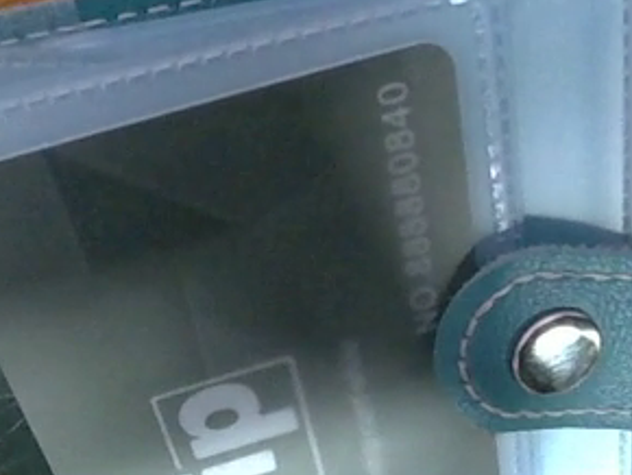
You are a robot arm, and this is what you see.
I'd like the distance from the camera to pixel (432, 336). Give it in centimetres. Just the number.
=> 8.7
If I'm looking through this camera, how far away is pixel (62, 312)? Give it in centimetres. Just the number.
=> 7.7
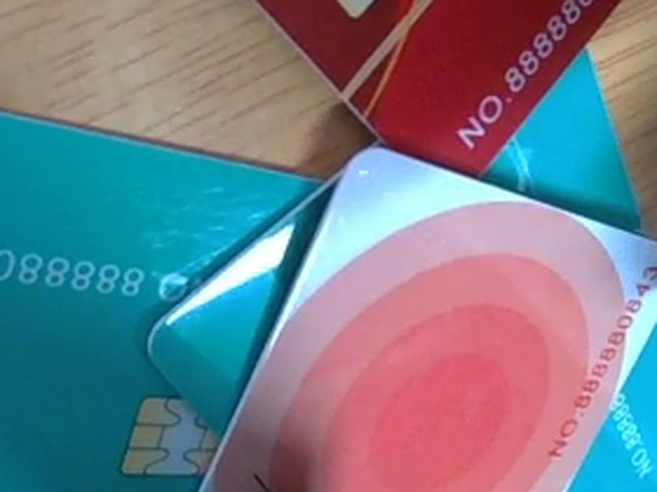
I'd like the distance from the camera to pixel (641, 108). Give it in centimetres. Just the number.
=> 10.4
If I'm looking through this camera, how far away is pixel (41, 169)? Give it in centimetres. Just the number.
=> 7.1
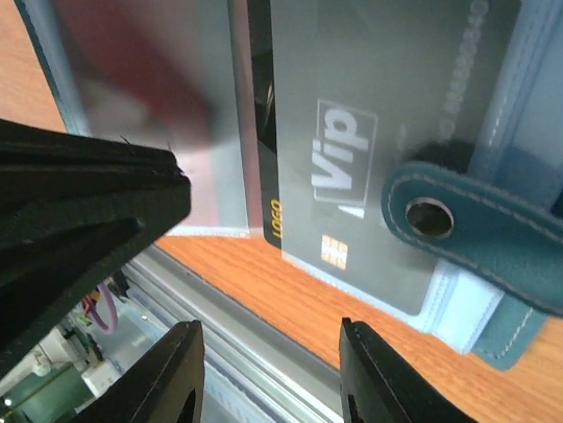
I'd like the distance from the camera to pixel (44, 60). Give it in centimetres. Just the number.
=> 10.9
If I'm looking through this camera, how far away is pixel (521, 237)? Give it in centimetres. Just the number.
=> 7.6
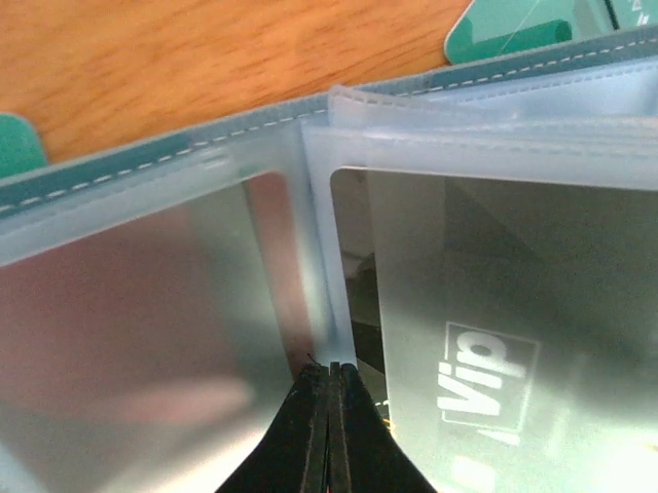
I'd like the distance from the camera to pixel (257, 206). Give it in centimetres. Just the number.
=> 7.1
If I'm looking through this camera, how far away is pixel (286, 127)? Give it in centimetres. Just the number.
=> 6.7
